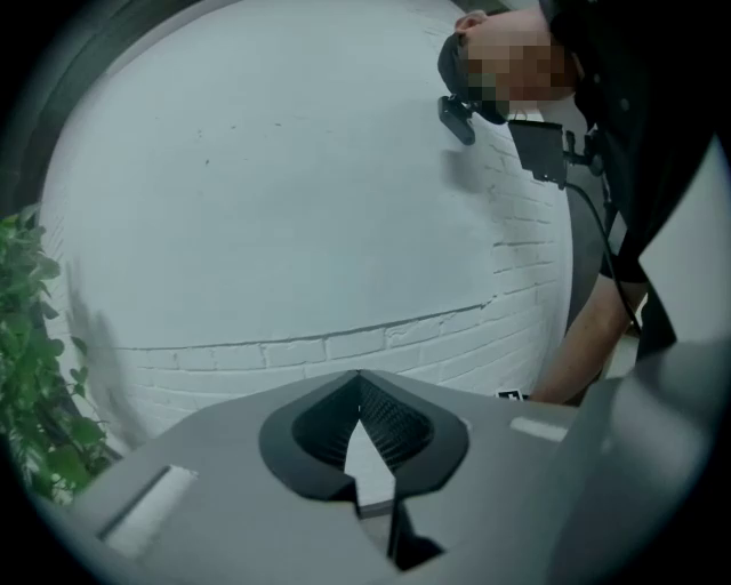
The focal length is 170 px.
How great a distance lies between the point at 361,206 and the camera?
0.922ft

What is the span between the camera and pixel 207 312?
0.852 ft

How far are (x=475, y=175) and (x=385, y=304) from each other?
36.9cm

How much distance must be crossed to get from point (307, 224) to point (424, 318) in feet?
0.912

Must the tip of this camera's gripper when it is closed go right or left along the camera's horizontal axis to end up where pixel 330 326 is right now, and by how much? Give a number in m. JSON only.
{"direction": "left", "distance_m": 0.068}

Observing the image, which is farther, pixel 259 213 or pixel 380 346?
pixel 380 346

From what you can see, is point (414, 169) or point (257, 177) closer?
point (257, 177)

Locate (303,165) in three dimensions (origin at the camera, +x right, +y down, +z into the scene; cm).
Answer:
(-10.7, -22.0, 25.2)

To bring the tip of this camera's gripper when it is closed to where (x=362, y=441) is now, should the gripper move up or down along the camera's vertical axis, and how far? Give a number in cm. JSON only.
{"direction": "down", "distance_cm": 32.6}

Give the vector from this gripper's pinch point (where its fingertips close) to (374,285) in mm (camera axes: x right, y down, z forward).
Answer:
(8, -64, 193)

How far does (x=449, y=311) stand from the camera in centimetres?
34.3

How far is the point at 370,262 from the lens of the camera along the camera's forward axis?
0.972 ft

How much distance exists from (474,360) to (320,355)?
37.3 cm

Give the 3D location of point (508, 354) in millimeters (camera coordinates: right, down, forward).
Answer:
(426, 189, 406)

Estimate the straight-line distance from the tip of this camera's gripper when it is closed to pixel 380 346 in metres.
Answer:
0.224

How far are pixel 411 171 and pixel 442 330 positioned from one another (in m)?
0.330

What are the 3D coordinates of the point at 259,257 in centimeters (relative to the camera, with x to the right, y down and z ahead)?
(-17.6, -5.6, 26.1)

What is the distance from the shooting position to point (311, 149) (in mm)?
250

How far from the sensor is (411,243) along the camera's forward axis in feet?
1.007

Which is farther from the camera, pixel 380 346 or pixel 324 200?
pixel 380 346

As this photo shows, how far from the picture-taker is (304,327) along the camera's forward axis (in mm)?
290

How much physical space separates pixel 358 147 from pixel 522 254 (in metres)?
0.490

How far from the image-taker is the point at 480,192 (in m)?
0.324

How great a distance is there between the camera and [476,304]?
0.358 meters

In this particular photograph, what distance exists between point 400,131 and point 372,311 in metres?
0.368
